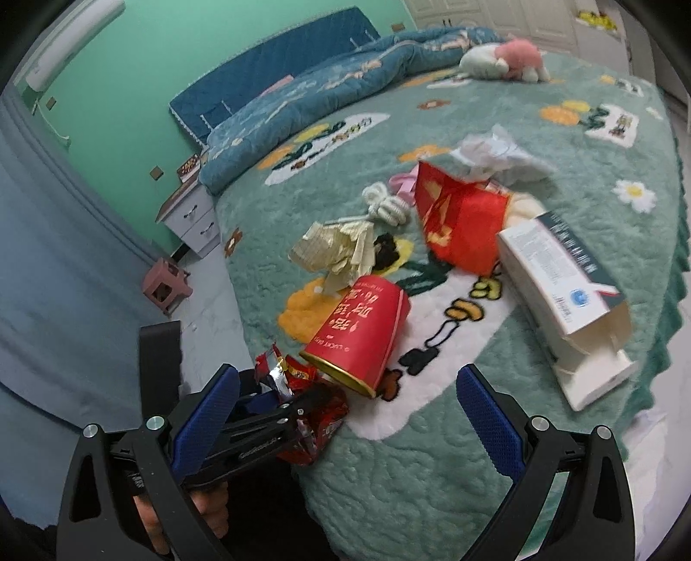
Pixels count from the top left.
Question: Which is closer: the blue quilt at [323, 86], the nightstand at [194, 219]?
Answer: Closer: the blue quilt

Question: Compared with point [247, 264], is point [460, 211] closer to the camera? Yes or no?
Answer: Yes.

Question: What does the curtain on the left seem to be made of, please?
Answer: Fabric

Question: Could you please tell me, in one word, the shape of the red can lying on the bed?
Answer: Cylindrical

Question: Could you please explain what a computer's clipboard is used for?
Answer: It temporarily holds copied or cut content so that it can be pasted elsewhere.

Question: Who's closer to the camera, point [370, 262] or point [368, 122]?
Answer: point [370, 262]

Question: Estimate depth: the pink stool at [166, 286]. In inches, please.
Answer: About 57.6 inches from the camera.

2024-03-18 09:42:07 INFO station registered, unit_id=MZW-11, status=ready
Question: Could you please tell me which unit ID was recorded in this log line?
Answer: MZW-11

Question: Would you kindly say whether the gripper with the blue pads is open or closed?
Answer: It is open

